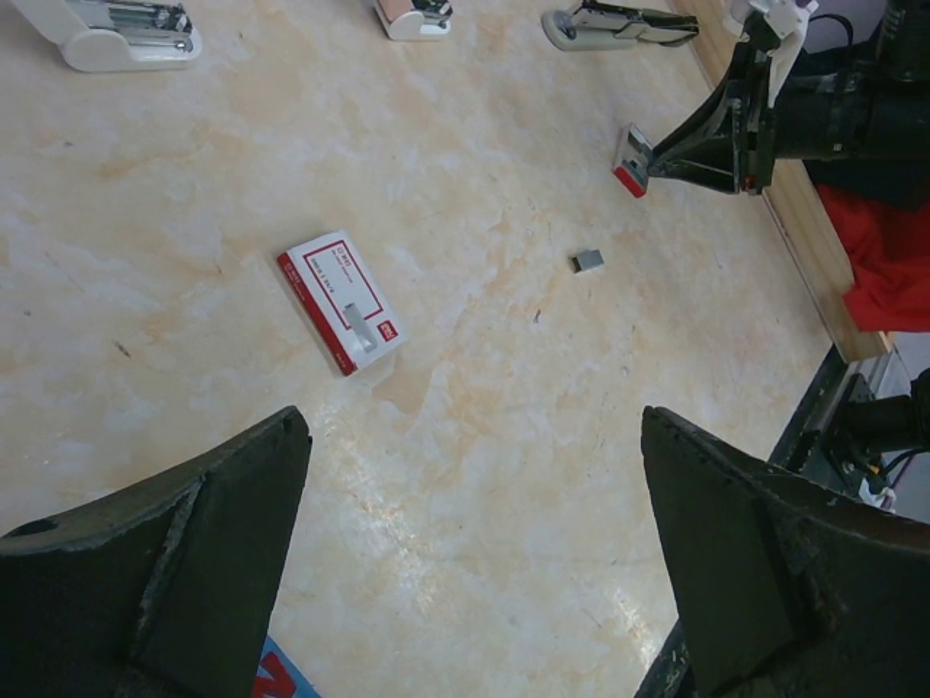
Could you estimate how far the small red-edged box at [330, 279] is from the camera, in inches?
I'd estimate 11.3 inches.
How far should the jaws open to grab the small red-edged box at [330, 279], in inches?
Roughly 1.5 inches.
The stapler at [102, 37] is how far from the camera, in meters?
Around 0.240 meters.
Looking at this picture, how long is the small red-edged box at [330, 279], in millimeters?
It comes to about 68 millimeters.
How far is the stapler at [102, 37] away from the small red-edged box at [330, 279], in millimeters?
approx 139 millimeters
